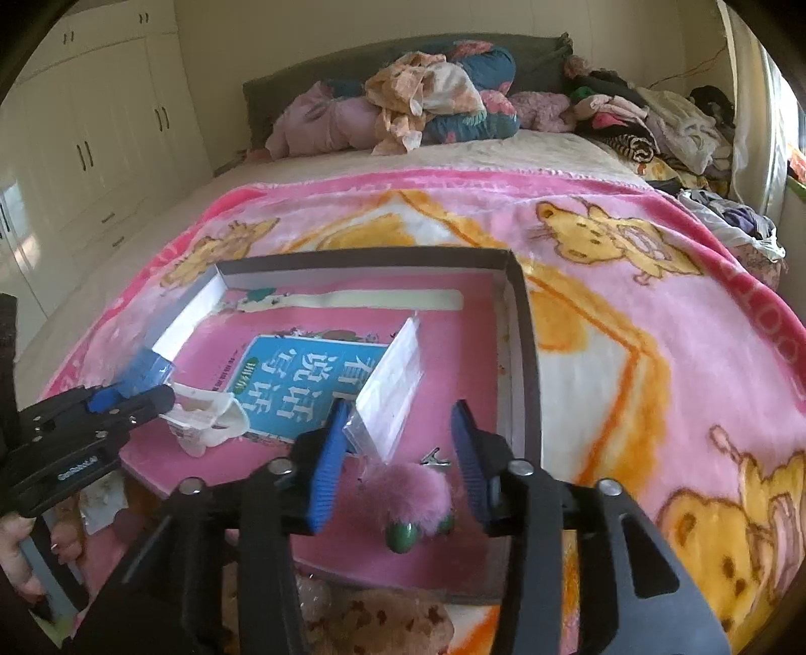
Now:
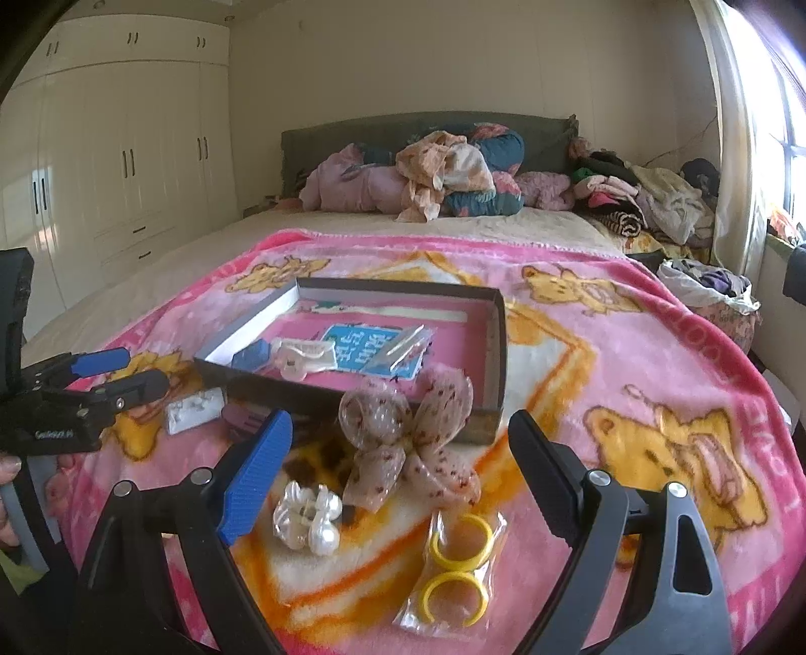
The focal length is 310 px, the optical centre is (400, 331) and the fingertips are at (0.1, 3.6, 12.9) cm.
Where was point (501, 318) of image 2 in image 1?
[522, 302]
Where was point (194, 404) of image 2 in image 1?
[97, 496]
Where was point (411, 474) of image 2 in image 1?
out of view
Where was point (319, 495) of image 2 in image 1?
out of view
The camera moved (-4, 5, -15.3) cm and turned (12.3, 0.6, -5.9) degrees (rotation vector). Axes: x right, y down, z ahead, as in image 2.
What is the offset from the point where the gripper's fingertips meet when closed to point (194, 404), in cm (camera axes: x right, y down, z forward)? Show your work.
Match in image 1: (97, 496)
Lens distortion: too large to triangulate
Depth ≈ 24.2 cm
Right of the camera ≈ -19.6 cm
Down from the camera ≈ 7.0 cm
Offset = (right, down, depth) - fingertips = (-19.6, 7.0, 24.2) - (0.1, 3.6, 12.9) = (-19.7, 3.4, 11.3) cm
Is that point where the fingertips would close? no
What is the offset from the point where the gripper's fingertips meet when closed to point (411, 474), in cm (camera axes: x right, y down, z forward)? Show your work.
Match in image 1: out of view, so can't triangulate
Depth ≈ 18.2 cm
Right of the camera ≈ 0.7 cm
Down from the camera ≈ 9.1 cm
Offset = (right, down, depth) - fingertips = (0.7, 9.1, 18.2) - (0.1, 3.6, 12.9) = (0.6, 5.5, 5.3) cm
Is that point where the fingertips would close? no
